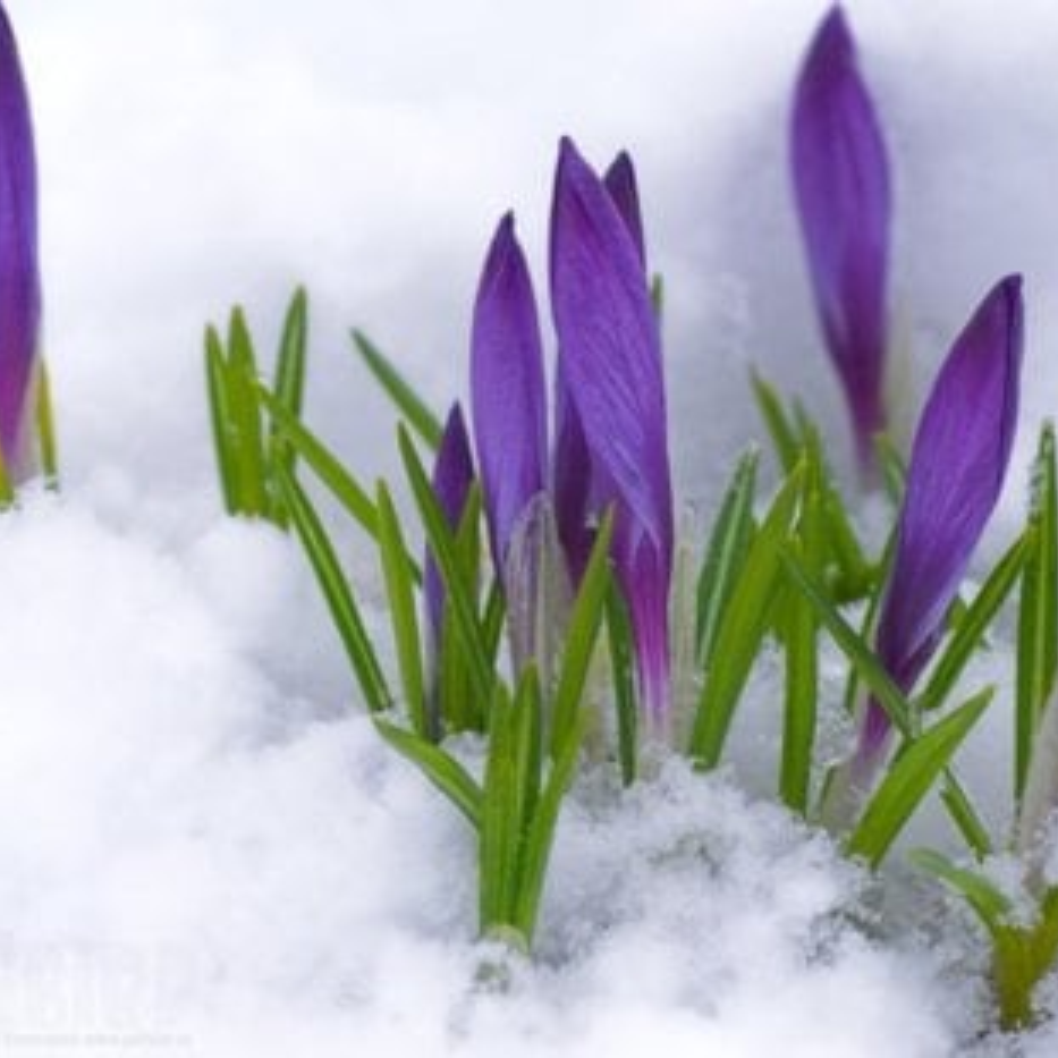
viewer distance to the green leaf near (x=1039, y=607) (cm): 47.0
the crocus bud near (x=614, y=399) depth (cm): 45.0
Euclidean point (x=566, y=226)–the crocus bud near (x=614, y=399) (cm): 2.3
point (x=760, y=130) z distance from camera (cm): 58.6
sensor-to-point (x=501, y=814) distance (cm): 45.6
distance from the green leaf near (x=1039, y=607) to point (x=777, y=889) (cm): 4.6
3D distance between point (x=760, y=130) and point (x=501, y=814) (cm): 16.3
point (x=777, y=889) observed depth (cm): 46.7
